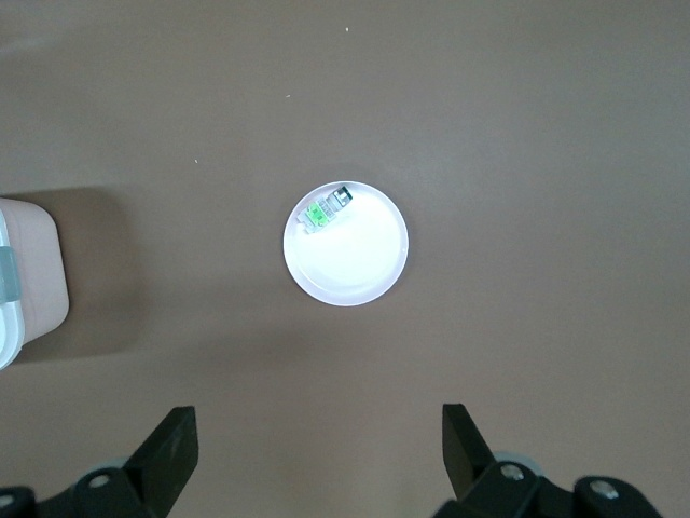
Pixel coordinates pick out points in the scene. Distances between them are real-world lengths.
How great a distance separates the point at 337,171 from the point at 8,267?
431mm

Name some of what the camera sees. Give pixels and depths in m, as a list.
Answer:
- white box (22, 281): 0.516 m
- pale pink plate (360, 264): 0.637 m

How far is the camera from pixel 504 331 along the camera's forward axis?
65.1 centimetres

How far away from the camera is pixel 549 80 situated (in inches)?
24.26

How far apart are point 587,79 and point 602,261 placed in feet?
0.905

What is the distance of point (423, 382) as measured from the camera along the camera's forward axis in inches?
25.88

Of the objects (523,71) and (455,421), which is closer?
(455,421)

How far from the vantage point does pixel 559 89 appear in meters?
0.618

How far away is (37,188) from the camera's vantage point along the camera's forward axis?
0.620m

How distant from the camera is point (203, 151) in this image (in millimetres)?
619

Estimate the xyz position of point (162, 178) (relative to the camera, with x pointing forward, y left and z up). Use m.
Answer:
(0.622, 0.277, 0.123)

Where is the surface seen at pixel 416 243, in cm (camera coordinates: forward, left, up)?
(63.7, -10.5, 2.6)

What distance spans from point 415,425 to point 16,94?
2.571ft

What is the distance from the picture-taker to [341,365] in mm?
653

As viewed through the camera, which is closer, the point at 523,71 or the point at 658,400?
the point at 523,71

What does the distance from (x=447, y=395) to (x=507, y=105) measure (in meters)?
0.454

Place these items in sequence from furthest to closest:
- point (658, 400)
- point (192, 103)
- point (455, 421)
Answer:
point (658, 400) → point (192, 103) → point (455, 421)

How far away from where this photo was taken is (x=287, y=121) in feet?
2.023
